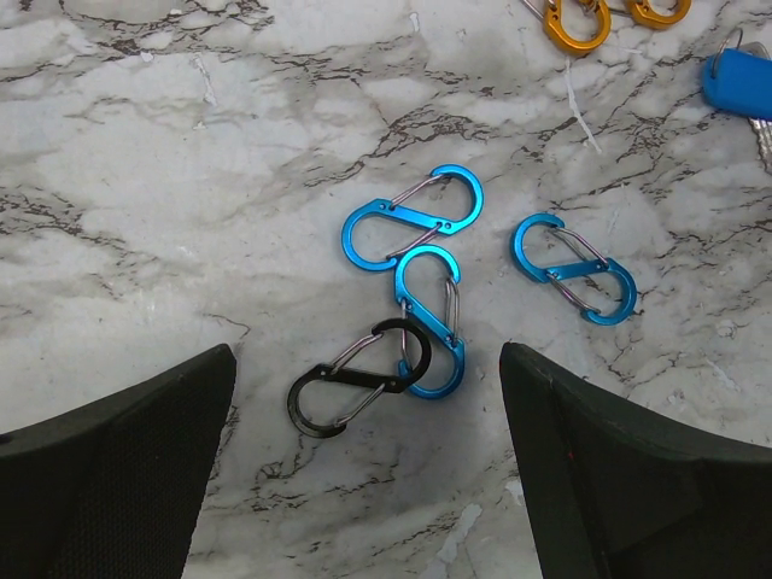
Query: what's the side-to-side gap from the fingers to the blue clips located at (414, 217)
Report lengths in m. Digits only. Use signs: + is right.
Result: 0.015
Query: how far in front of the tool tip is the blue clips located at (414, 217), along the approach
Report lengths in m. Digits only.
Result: 0.038
